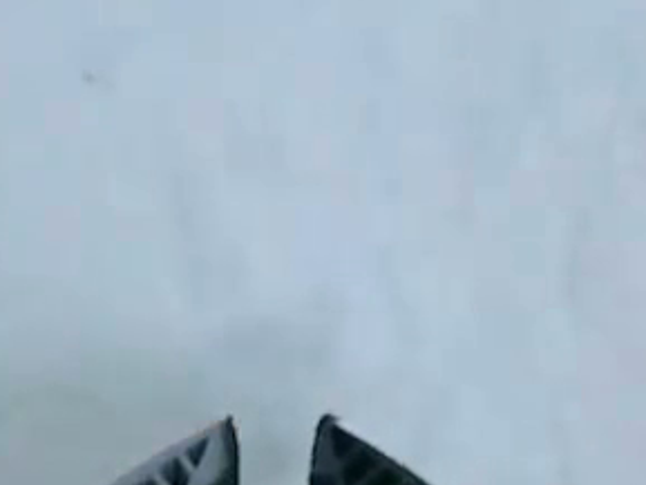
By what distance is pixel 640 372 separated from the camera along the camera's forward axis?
0.14 meters

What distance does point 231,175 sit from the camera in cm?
14.8

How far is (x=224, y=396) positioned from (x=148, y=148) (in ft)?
0.12

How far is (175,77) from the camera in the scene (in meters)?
0.15

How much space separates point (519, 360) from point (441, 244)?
0.066ft

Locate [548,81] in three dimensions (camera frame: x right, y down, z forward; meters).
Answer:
(0.033, -0.023, 0.149)

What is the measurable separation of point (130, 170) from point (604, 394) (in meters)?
0.08

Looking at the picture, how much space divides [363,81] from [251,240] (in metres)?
0.03

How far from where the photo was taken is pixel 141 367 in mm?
145

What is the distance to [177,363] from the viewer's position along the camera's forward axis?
14.5 centimetres

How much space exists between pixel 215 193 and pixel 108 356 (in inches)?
1.12

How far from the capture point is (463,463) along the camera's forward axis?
0.471ft

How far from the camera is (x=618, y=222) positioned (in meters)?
0.15

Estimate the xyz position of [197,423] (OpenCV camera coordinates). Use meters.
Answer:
(-0.018, 0.026, 0.145)

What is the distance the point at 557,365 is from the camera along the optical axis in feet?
0.47

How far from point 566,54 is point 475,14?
0.048ft

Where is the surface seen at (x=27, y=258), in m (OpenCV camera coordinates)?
(-0.043, 0.002, 0.147)

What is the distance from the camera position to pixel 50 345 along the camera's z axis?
14.6cm
